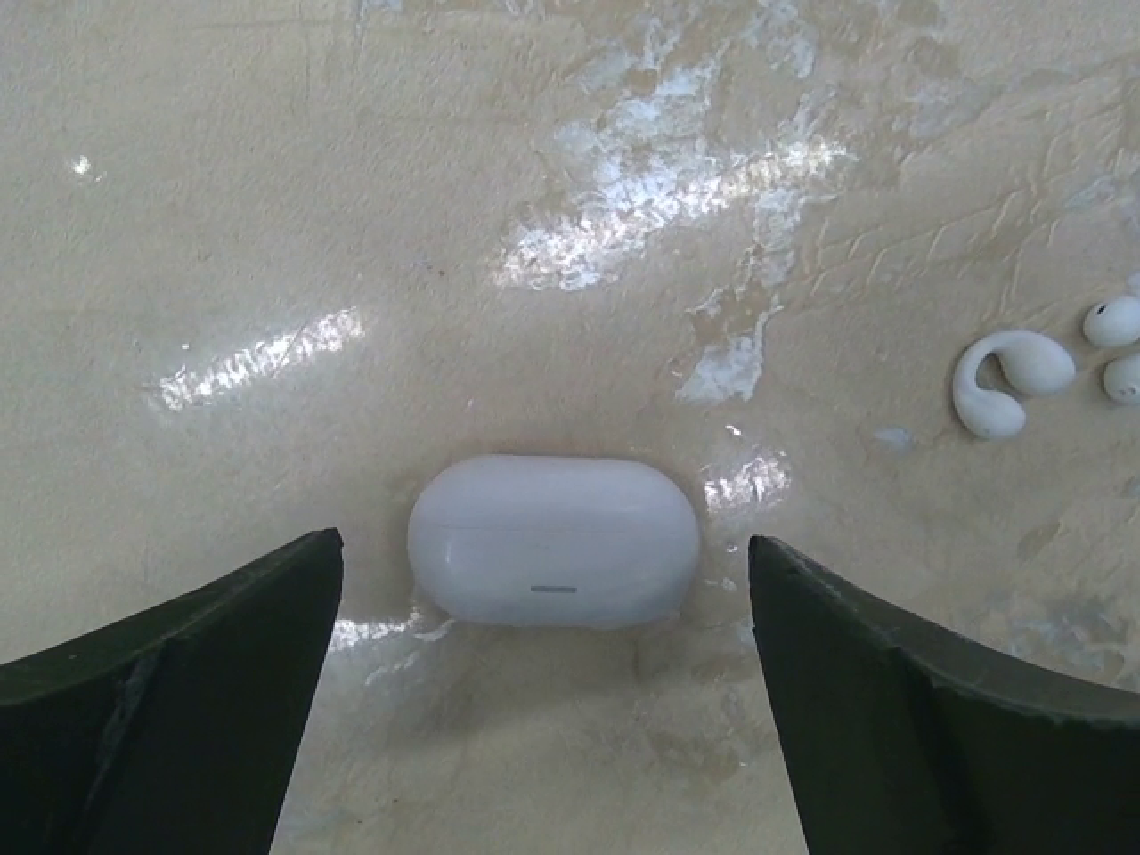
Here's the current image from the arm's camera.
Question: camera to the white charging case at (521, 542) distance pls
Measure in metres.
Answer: 0.155

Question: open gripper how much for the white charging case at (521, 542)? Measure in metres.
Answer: 0.038

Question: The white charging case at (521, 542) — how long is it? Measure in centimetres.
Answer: 6.7

